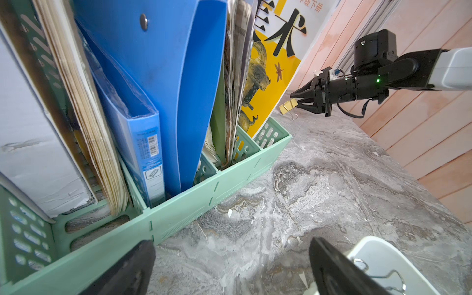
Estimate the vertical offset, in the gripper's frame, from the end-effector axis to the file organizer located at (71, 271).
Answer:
Down: 3.7 cm.
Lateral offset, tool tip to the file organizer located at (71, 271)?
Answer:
Left: 11.5 cm.
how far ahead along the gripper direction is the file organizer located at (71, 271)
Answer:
0.6 cm.
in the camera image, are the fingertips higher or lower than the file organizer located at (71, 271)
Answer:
Higher.
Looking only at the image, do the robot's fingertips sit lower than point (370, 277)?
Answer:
No.
